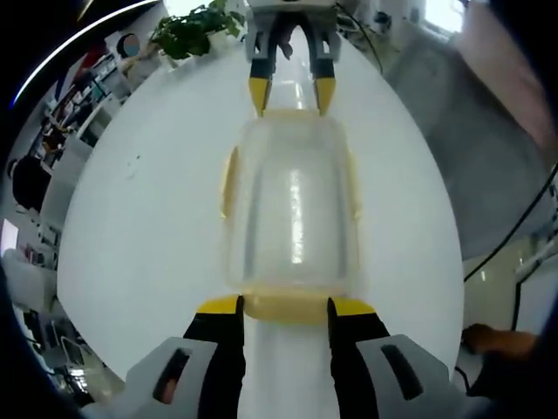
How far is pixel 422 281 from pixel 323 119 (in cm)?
23.4

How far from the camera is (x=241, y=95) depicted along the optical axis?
34.4 centimetres

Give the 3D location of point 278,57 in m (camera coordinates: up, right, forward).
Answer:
(0.462, -0.018, 0.423)

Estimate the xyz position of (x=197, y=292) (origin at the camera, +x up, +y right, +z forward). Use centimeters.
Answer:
(-10.3, -10.8, 19.6)

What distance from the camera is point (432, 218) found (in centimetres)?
18.9

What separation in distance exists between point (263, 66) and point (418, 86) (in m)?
0.32

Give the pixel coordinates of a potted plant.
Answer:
(187, 33)

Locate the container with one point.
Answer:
[292,209]

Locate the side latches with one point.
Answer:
[228, 182]

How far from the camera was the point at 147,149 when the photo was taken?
333mm

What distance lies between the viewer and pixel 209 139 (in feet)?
0.98

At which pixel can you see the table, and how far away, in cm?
(132, 227), 25.3 cm

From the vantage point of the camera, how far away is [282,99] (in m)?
0.31

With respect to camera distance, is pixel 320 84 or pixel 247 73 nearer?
pixel 320 84

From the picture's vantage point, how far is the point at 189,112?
1.170 feet

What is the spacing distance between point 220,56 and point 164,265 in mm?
777

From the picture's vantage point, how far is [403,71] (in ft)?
0.90

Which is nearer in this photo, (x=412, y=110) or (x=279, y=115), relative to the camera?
(x=279, y=115)

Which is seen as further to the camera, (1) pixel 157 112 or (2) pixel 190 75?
(2) pixel 190 75

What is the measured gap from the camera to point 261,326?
17.4 cm

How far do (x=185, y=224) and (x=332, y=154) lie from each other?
21.6 centimetres
